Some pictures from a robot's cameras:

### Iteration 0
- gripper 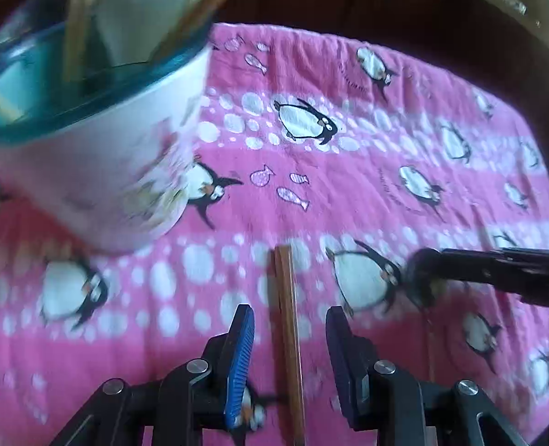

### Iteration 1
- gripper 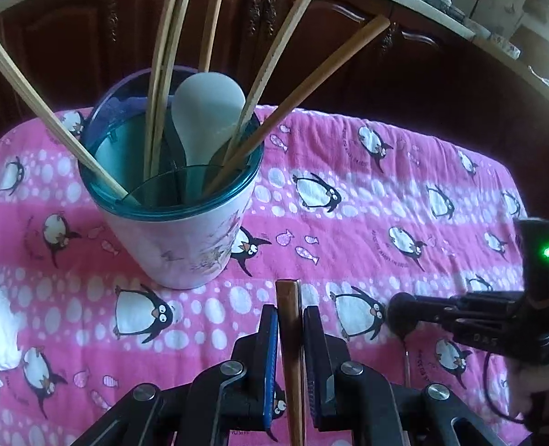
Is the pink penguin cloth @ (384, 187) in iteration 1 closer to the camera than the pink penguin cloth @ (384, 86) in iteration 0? no
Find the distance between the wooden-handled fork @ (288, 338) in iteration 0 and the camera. around 14.9 centimetres
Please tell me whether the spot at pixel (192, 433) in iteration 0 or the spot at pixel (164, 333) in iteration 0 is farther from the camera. the spot at pixel (164, 333) in iteration 0
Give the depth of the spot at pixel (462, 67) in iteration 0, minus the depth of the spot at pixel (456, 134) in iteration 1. -17.4 centimetres
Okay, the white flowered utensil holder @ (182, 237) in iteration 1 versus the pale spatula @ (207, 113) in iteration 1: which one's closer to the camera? the white flowered utensil holder
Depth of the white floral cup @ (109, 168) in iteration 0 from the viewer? around 9.0 centimetres
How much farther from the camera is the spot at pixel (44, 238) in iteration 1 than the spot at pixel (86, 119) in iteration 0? 15.1 centimetres
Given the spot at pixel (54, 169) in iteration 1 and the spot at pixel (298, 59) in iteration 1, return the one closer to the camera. the spot at pixel (54, 169) in iteration 1
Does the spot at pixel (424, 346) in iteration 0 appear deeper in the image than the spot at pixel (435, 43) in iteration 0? no
